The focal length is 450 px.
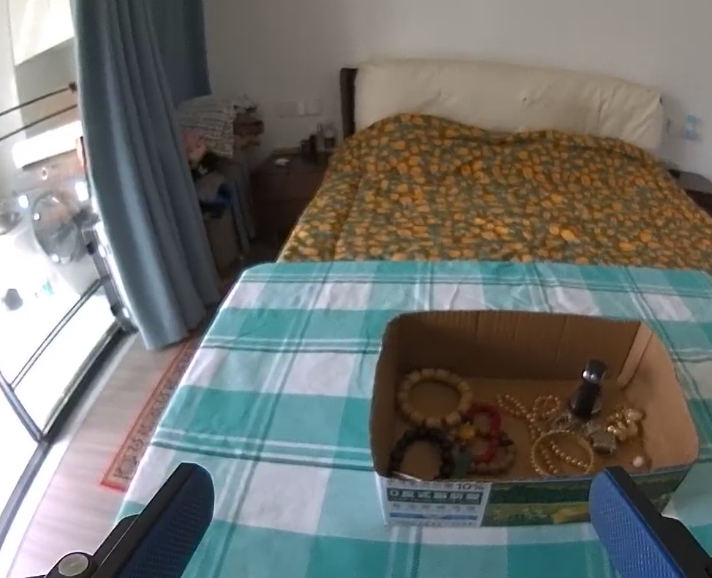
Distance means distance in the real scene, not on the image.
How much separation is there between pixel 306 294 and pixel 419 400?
28.4cm

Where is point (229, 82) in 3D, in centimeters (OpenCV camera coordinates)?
(-74.9, -120.4, 236.5)

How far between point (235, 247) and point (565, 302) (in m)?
1.998

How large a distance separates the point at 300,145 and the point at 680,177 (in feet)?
7.272

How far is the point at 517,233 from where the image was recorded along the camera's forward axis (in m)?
1.481

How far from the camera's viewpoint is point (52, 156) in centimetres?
199.3

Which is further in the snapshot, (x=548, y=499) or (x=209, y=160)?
(x=209, y=160)

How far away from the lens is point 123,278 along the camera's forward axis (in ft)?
5.410

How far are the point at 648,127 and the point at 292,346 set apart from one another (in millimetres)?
2370

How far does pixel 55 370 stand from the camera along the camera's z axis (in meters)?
1.626

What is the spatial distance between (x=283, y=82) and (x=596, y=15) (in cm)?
174.6

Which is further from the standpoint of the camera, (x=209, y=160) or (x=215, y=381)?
(x=209, y=160)

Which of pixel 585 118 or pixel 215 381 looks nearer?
pixel 215 381

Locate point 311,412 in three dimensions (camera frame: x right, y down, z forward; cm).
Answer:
(-5.1, 13.5, 48.6)

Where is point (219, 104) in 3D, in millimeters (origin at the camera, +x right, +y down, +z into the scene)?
(-736, -990, 2200)

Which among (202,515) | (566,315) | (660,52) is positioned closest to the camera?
(202,515)

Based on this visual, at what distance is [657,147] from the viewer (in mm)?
2009

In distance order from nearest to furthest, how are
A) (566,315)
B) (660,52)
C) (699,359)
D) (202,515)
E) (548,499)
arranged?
(202,515)
(548,499)
(566,315)
(699,359)
(660,52)

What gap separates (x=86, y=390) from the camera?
166.2cm

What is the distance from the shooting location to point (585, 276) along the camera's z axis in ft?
2.252

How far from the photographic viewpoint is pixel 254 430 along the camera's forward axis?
1.542 ft

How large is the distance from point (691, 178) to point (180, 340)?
2.889m

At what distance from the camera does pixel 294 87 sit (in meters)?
2.336
